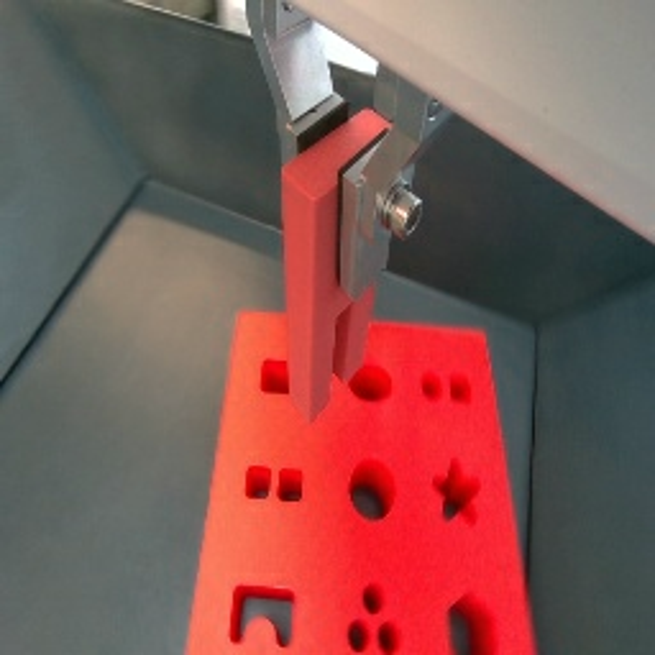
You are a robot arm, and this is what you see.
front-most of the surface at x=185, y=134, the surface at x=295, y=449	The surface at x=295, y=449
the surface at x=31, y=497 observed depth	0.340 metres
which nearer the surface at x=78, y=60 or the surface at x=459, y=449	The surface at x=459, y=449
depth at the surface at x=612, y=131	0.060 metres
